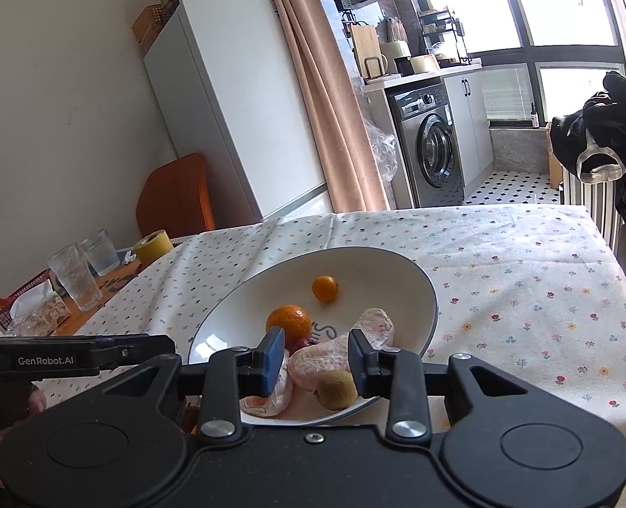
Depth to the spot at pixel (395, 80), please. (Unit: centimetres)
141.3cm.
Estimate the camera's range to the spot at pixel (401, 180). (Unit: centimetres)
157.8cm.
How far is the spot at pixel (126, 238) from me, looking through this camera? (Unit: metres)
1.288m.
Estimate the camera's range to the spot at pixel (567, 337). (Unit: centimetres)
17.8cm.
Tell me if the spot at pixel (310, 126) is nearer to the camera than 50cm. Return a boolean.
False
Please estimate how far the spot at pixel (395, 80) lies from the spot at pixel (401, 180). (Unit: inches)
20.2in.
